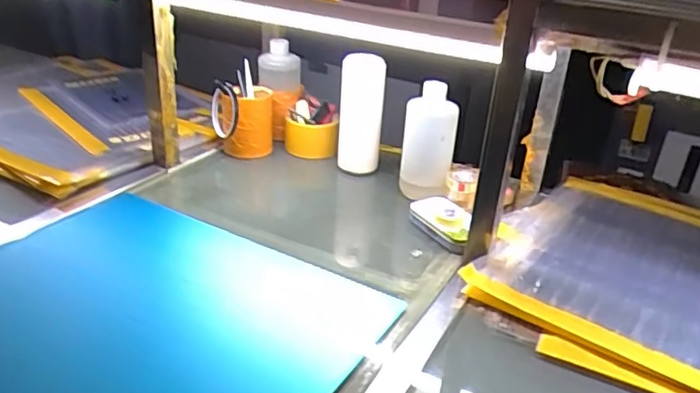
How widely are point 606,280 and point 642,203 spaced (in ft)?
0.866

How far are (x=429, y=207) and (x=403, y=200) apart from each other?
0.162 feet

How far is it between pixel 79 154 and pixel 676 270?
2.716ft

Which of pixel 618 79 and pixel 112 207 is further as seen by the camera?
pixel 112 207

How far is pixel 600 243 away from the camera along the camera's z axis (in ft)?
2.562

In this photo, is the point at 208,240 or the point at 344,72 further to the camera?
the point at 344,72

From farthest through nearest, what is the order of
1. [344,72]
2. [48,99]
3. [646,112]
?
[646,112] > [48,99] > [344,72]

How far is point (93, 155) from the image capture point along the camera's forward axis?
2.806 ft

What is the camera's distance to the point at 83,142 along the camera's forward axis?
889 mm

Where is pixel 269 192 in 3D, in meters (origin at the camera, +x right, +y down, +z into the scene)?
(-0.122, -0.007, 0.887)

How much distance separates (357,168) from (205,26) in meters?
0.316

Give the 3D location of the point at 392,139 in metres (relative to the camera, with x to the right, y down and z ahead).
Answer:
(0.065, -0.088, 0.904)

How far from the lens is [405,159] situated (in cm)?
84.1

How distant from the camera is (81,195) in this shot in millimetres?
762

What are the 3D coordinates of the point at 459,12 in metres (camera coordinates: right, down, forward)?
(0.123, -0.207, 0.658)

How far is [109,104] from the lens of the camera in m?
1.012

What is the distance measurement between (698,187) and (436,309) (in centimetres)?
133.6

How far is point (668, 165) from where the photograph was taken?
162.9 cm

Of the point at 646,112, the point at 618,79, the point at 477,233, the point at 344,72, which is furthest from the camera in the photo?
the point at 646,112

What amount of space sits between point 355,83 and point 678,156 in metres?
1.197

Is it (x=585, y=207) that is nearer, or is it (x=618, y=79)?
(x=618, y=79)

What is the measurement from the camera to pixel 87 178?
2.591 feet

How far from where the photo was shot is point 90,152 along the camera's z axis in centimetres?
86.7
